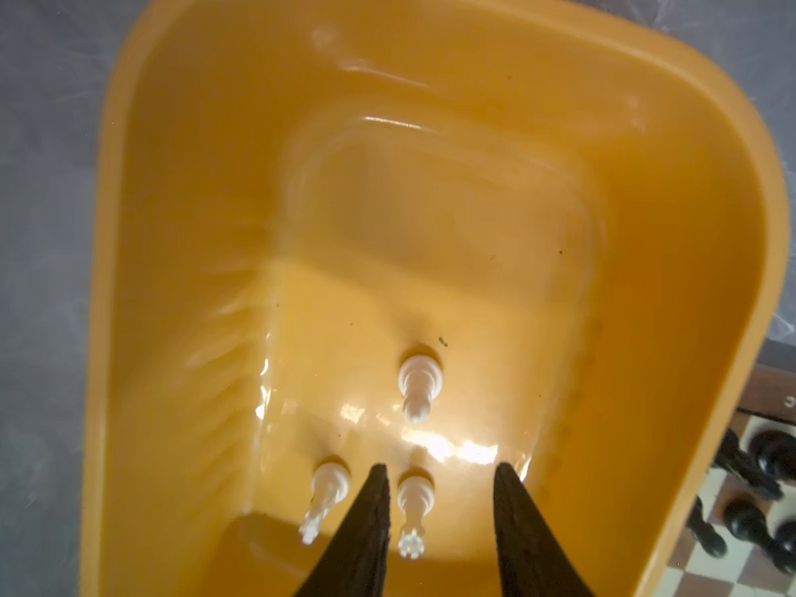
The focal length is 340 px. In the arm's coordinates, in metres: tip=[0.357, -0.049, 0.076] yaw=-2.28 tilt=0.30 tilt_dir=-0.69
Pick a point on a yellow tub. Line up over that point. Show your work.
Yellow tub: at (479, 183)
Spot straight below the gripper: (440, 394)
Gap right in the picture: about 0.017 m
Gap up in the picture: about 0.085 m
Picture right, in the arm's axes = (cos(yaw), sin(yaw)) = (cos(-2.28), sin(-2.28)) = (-0.651, -0.759)
Picture up, in the arm's axes = (-sin(yaw), cos(yaw)) = (0.759, -0.651)
Move = gap right * picture right + gap up * picture up = 0.017 * (-0.651, -0.759) + 0.085 * (0.759, -0.651) = (0.053, -0.068) m
New position = tip + move = (0.357, -0.049) + (0.053, -0.068) = (0.410, -0.117) m
Distance to move = sqrt(0.053^2 + (-0.068)^2) = 0.086 m
Already lined up (within 0.02 m)? 0.086 >= 0.02, so no
